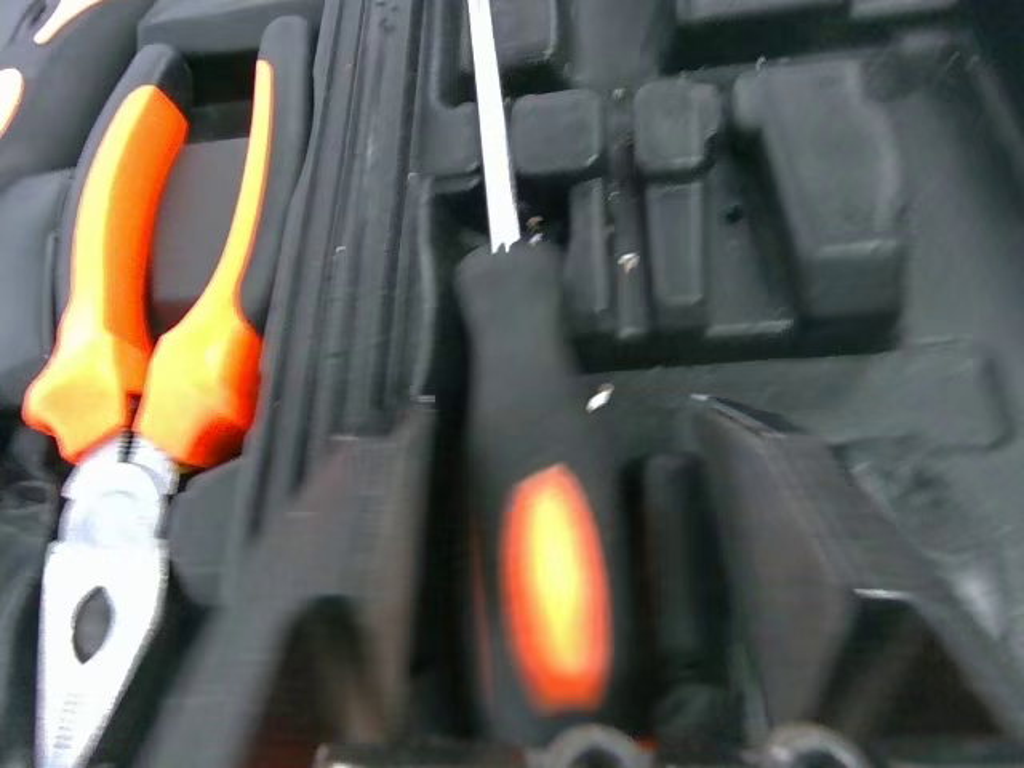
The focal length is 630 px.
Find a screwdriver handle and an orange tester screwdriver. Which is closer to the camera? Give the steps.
Screwdriver handle: at (556, 620), depth: about 8.0 cm
Orange tester screwdriver: at (194, 384), depth: about 10.6 cm
Compare the depths: 8.0 < 10.6
Answer: screwdriver handle
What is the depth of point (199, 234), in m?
0.13
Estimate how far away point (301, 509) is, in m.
0.08
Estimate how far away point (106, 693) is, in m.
0.09
